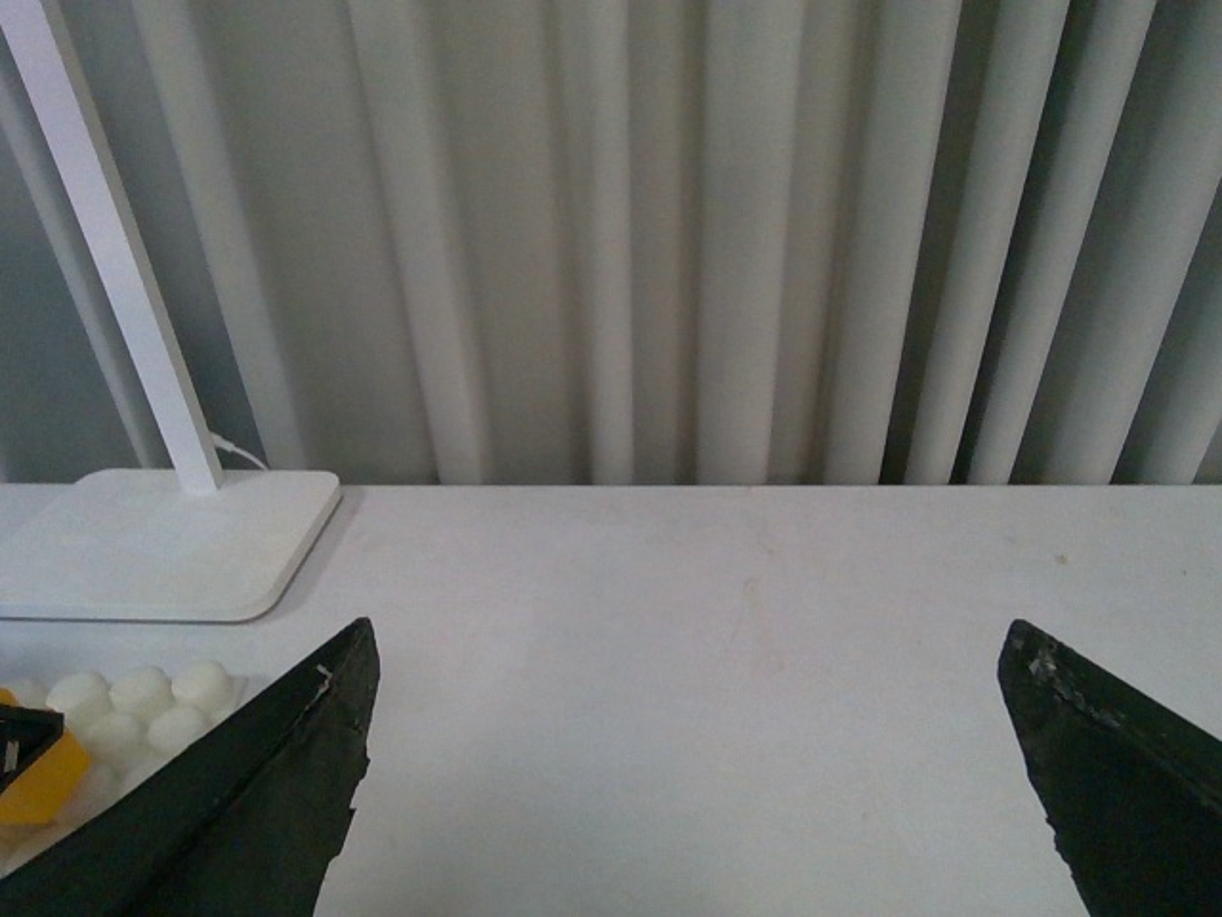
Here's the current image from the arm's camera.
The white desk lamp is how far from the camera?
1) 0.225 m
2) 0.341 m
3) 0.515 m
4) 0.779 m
3)
